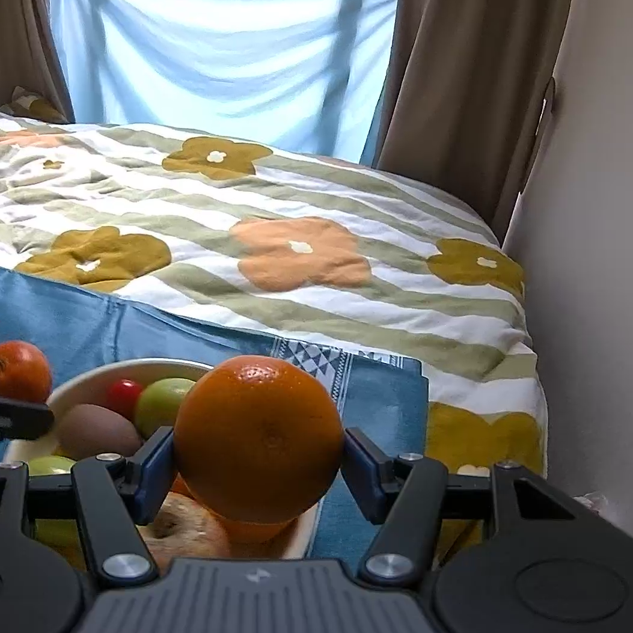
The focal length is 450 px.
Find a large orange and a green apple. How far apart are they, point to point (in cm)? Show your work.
Large orange: pixel (258, 431), depth ~ 11.6 cm
Green apple: pixel (158, 406), depth ~ 28.2 cm
Difference across the image ~ 6.7 cm
Depth difference = 28.2 - 11.6 = 16.6 cm
Straight-line distance = sqrt(difference across the image**2 + depth difference**2) = sqrt(6.7**2 + 16.6**2) = 17.9 cm
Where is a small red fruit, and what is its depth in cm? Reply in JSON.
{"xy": [14, 368], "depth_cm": 17.5}
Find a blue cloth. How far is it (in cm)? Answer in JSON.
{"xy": [272, 59], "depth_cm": 134.0}
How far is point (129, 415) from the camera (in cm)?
29.9
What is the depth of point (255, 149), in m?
1.191
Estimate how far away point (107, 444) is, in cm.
26.5
